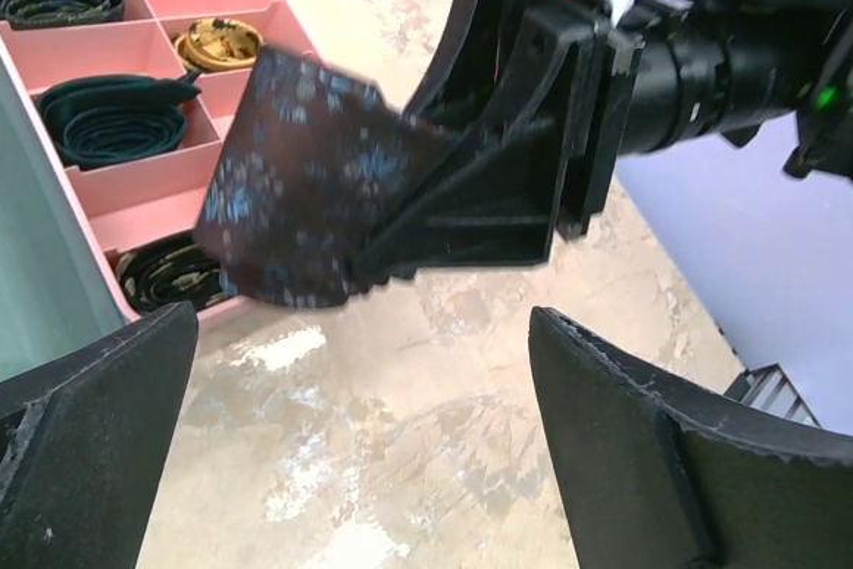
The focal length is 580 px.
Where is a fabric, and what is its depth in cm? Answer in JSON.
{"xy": [318, 160], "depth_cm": 19.0}
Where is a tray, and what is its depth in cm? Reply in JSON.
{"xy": [128, 205], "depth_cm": 43.7}
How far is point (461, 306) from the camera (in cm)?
55.1
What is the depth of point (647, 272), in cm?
71.5
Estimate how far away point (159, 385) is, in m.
0.125
